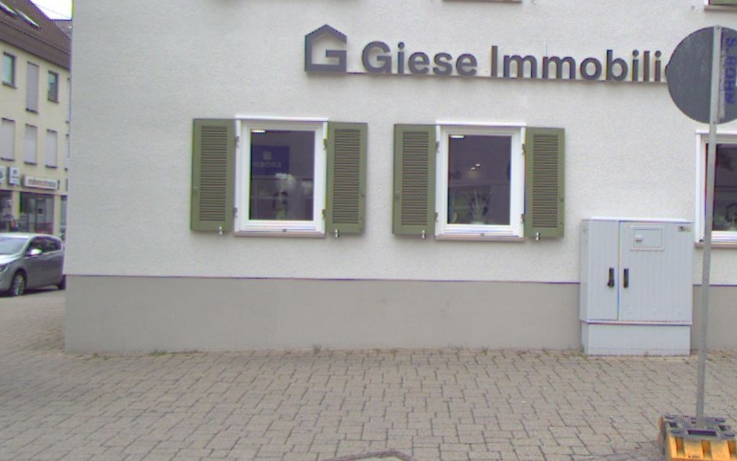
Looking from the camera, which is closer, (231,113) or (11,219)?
(231,113)

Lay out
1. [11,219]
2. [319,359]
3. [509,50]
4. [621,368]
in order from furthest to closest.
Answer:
[11,219]
[509,50]
[319,359]
[621,368]

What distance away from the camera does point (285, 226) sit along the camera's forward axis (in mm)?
9455

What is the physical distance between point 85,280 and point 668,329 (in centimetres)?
628

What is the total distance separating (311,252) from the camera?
9411 millimetres

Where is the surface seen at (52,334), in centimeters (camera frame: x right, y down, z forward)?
(-374, 118, 1052)

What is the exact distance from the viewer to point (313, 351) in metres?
9.08

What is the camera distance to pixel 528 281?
9.37m

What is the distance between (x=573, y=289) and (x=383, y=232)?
2.19 metres

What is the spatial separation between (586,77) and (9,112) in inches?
1416

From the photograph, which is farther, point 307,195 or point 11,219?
point 11,219

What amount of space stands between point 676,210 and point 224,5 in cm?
546

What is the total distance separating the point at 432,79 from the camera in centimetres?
936

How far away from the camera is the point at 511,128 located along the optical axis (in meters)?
9.39

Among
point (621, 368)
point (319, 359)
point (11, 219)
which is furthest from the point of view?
point (11, 219)

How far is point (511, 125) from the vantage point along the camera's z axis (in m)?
9.38

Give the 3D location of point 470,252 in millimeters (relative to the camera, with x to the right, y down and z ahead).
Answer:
(1136, 225, 9367)

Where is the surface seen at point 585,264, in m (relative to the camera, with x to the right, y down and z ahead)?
(2.32, 0.35, 8.95)

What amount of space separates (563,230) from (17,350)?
235 inches

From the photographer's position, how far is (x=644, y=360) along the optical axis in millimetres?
8520

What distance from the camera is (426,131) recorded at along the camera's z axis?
9270 mm

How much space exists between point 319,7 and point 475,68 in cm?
184

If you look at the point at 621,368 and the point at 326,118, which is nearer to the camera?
the point at 621,368
